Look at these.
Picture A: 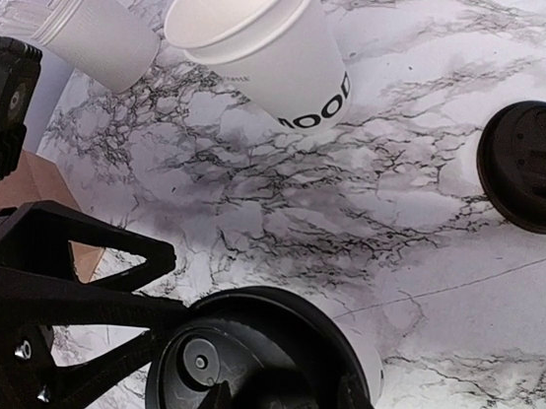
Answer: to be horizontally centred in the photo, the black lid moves left.
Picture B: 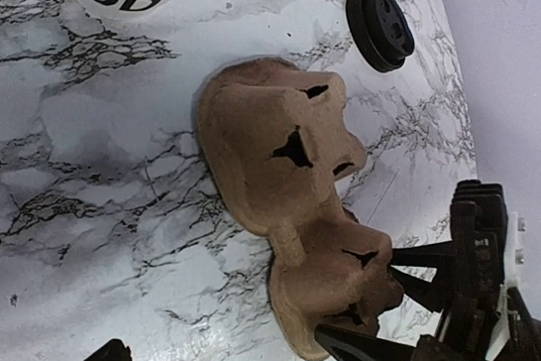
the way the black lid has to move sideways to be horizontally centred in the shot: left.
